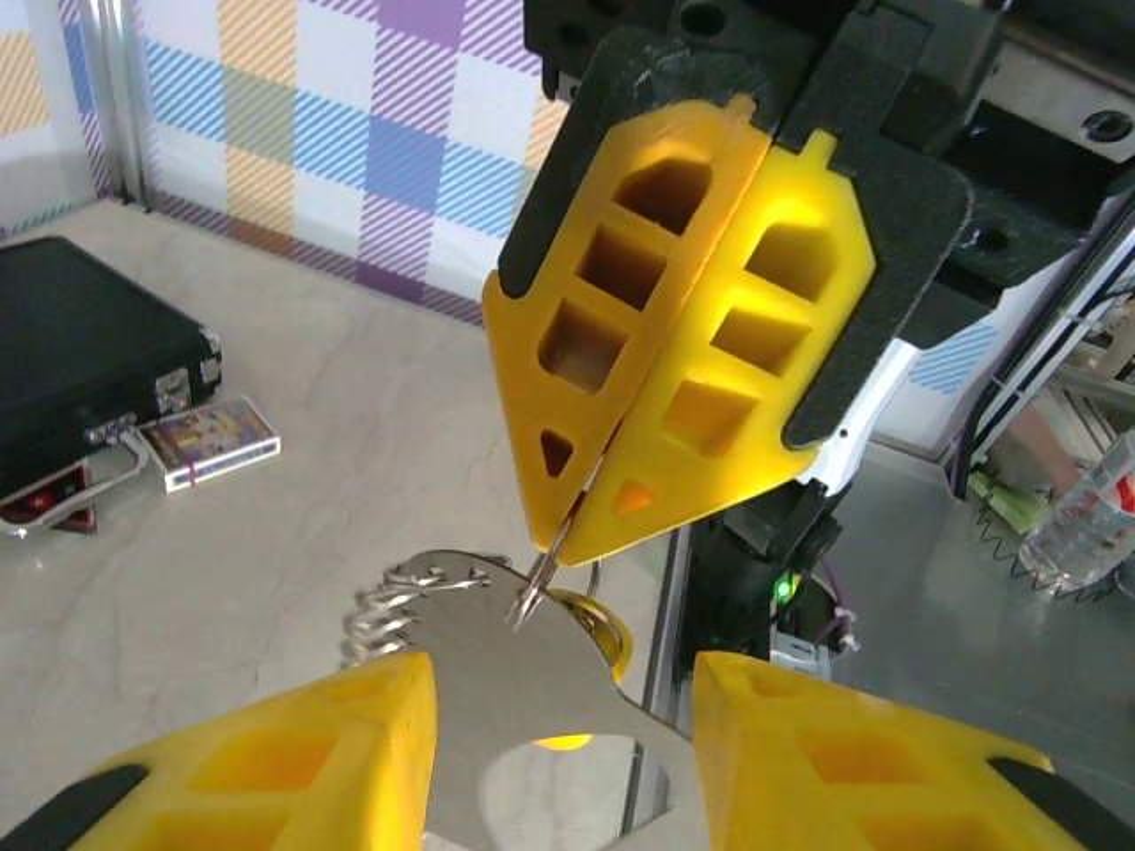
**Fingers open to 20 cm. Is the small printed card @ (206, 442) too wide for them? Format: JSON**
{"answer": false}

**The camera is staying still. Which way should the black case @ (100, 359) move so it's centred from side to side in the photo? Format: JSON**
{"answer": "right"}

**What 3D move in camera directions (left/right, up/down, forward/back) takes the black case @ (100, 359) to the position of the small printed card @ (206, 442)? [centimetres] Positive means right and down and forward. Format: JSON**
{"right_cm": 6.4, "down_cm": 6.1, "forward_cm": 2.9}

